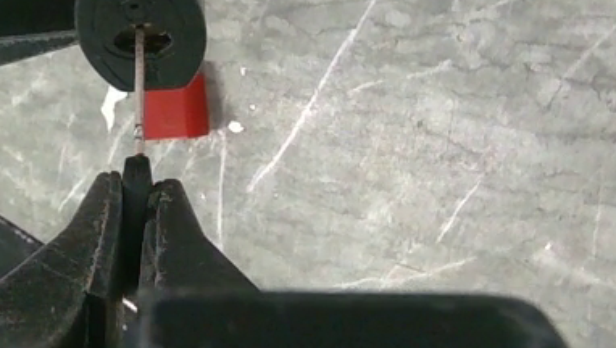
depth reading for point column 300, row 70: 0.32 m
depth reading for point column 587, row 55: 0.26 m
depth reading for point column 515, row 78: 0.27 m
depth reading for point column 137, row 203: 0.12 m
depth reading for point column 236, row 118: 0.34 m
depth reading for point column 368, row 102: 0.30 m
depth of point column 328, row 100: 0.31 m
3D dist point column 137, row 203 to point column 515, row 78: 0.19 m
